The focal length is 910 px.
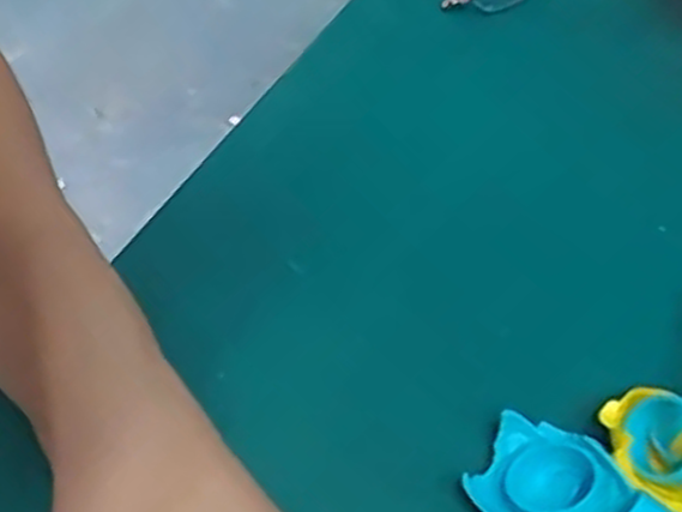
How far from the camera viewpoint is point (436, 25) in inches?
17.88

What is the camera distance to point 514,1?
46.0 cm

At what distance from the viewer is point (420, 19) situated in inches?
17.84

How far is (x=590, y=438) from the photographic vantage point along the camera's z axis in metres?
0.277

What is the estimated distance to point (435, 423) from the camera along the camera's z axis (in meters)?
0.313

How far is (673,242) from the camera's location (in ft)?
1.206

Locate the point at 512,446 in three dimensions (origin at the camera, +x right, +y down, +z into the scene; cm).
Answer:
(5.0, 5.6, 28.4)

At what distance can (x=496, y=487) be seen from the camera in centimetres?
27.3

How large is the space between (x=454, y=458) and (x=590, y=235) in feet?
0.418

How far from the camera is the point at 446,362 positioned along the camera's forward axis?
0.343 meters

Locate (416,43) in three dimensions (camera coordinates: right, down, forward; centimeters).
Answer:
(3.6, -10.3, 44.9)

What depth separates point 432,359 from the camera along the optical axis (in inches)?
13.66

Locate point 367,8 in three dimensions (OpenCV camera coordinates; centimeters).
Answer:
(1.2, -12.2, 45.1)
